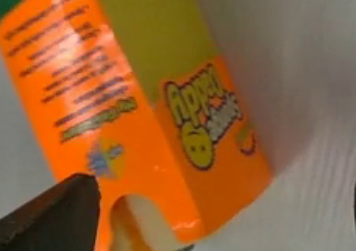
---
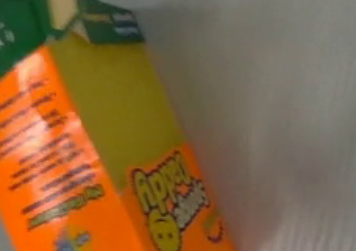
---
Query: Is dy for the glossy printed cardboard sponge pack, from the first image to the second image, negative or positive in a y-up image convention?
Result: negative
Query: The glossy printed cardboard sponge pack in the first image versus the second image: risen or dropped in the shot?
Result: risen
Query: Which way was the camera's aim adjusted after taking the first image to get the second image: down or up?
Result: up
